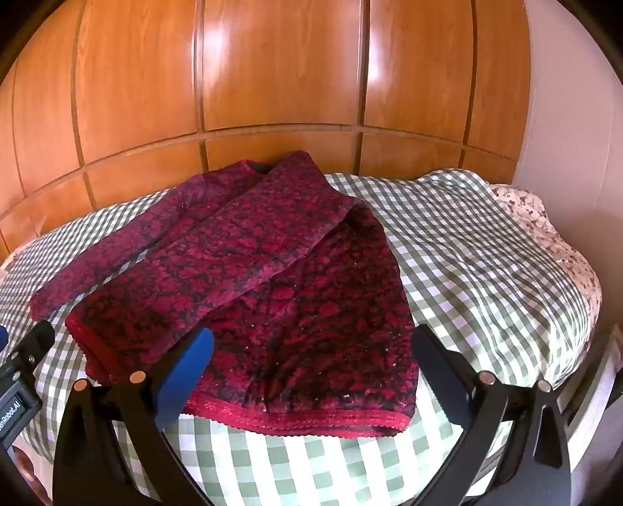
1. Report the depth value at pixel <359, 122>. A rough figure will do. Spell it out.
fifty-three centimetres
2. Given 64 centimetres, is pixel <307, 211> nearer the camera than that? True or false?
true
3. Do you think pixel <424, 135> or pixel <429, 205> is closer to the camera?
pixel <429, 205>
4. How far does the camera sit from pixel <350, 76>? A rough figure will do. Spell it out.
forty-five centimetres
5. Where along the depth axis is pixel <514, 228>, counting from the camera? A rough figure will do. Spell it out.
forty-three centimetres
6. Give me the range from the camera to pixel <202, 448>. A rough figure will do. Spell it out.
thirteen centimetres
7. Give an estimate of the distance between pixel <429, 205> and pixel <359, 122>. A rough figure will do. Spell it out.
twenty-seven centimetres
